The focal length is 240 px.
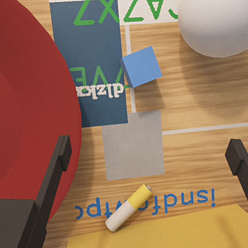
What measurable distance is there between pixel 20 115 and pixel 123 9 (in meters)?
0.107

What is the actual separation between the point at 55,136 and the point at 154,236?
0.104 metres

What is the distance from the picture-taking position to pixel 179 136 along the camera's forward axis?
193 mm

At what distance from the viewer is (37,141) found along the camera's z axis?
174 mm

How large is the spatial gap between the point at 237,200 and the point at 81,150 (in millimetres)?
139

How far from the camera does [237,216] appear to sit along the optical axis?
189 millimetres

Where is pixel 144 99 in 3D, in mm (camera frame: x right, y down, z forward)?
(16, -18, 185)

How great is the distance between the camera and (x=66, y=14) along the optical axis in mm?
171

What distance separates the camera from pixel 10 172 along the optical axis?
7.08 inches

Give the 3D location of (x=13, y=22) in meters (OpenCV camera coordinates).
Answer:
(-0.069, -0.064, 0.151)

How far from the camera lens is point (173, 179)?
19.8cm

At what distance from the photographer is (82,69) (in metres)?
0.178

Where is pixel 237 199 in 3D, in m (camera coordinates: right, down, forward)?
(0.098, 0.065, 0.206)

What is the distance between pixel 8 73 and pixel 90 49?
0.060 metres

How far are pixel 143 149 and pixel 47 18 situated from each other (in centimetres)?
12.0

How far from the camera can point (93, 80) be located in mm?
180

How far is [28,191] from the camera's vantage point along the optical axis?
0.574ft

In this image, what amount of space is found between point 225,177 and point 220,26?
125mm
